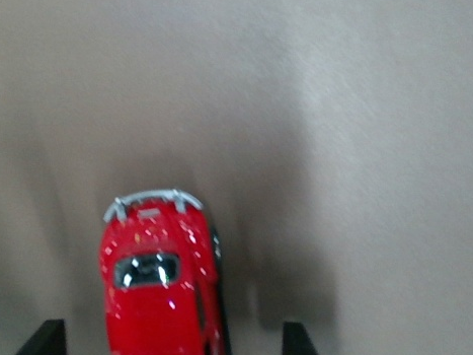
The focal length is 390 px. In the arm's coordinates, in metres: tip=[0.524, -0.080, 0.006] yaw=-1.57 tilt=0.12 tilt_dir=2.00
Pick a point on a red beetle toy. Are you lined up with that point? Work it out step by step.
Red beetle toy: at (166, 327)
Going straight down, the gripper lands at: (178, 334)
Offset right in the image ≈ 0.002 m
Offset up in the image ≈ 0.020 m
Image right, in the arm's axes = (cos(yaw), sin(yaw)) = (cos(-1.57), sin(-1.57)) = (0.001, -1.000)
Image up, in the arm's axes = (-sin(yaw), cos(yaw)) = (1.000, 0.001)
Move = offset right × image right + offset up × image up = 0.002 × (0.001, -1.000) + 0.020 × (1.000, 0.001) = (0.020, -0.002) m
Target = tip + move = (0.524, -0.080) + (0.020, -0.002) = (0.544, -0.082) m
Distance to move = √(0.020² + (-0.002)²) = 0.02010 m
Lined up (within 0.02 m)? 0.02010 ≥ 0.02, so no
